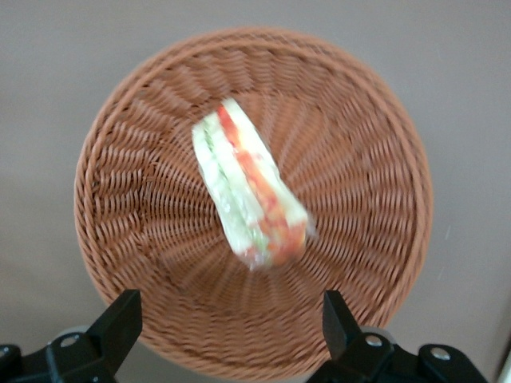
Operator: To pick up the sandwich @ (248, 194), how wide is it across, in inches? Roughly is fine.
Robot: 2in.
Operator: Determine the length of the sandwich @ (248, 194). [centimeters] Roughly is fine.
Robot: 11cm.
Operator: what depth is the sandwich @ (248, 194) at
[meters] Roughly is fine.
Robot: 0.18m.
